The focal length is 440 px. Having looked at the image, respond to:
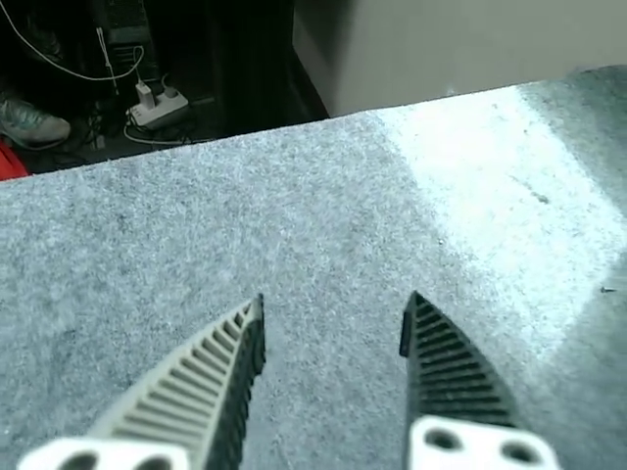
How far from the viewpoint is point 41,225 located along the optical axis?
25.3 cm

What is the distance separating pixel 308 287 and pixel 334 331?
0.095 feet

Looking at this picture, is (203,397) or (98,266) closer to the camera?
(203,397)

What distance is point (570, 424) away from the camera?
23.7 cm

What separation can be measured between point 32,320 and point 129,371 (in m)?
0.06

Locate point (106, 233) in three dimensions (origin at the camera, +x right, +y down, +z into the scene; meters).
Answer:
(-0.113, 0.000, 0.254)

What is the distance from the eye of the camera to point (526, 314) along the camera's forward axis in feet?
0.88

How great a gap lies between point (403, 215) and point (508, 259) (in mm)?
72

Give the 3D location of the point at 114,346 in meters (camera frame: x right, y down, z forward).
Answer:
(-0.096, 0.057, 0.226)

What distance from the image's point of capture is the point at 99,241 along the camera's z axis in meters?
0.25

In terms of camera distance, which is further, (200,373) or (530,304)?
(530,304)

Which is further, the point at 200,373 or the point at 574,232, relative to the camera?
the point at 574,232

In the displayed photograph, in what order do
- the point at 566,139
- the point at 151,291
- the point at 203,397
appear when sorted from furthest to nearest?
the point at 566,139 → the point at 151,291 → the point at 203,397

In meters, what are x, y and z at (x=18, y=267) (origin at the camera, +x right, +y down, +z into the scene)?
(-0.154, 0.019, 0.240)

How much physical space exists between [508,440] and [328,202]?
21.9 centimetres

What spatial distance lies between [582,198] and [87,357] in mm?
333

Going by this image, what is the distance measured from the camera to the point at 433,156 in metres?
0.33

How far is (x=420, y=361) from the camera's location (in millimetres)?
98

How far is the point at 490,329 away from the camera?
0.856 ft

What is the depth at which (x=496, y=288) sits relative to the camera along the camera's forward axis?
0.903 feet

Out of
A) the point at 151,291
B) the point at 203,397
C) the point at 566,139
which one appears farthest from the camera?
the point at 566,139

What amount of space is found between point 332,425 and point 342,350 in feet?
0.12

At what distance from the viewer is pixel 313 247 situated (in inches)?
10.55
